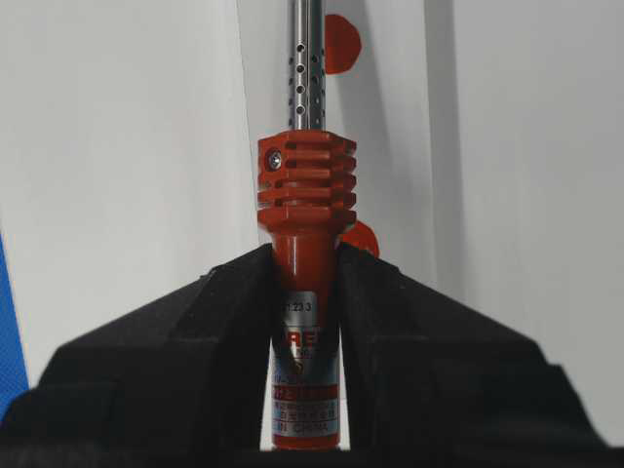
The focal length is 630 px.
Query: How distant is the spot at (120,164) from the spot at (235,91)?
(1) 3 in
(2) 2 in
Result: (2)
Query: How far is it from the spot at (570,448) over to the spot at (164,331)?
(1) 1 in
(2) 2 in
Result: (2)
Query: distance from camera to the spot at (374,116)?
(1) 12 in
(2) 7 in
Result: (2)
